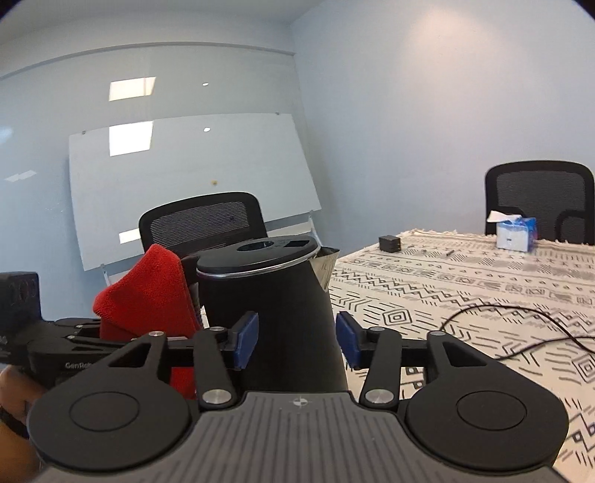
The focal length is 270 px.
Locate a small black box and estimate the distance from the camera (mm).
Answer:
[389, 243], 742 mm

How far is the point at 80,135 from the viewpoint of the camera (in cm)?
117.3

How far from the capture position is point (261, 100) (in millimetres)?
1949

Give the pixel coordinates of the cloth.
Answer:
(149, 294)

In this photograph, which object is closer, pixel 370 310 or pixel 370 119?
pixel 370 310

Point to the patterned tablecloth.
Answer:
[465, 282]

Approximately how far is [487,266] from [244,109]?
1967 mm

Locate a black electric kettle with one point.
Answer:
[268, 297]

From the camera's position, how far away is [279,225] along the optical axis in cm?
196.8

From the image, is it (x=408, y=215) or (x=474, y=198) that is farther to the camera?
(x=408, y=215)

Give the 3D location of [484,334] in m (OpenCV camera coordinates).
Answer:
(0.253, 0.109, 0.291)

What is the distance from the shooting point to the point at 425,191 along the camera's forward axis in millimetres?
1523

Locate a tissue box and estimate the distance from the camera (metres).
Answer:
(515, 232), 0.537 metres

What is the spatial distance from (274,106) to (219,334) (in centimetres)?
230.2

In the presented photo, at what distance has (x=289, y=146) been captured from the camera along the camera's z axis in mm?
2061

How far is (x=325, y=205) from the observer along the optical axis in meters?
2.21

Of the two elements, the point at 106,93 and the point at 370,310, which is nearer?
the point at 370,310

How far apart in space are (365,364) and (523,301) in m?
0.42

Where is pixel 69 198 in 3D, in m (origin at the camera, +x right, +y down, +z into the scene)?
(-1.369, -0.330, 1.195)

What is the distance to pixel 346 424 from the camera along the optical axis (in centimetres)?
4.8

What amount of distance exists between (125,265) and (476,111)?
2154 millimetres

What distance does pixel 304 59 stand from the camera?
2.02m

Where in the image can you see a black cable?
[518,308]
